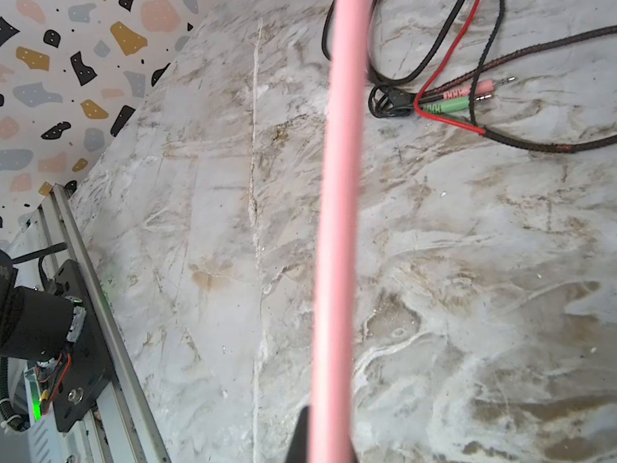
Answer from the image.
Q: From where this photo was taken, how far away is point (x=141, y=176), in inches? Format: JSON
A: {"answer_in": 19.6}
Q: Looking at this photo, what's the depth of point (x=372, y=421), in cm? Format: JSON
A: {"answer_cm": 22.8}
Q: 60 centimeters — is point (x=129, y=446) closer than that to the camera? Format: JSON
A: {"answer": true}
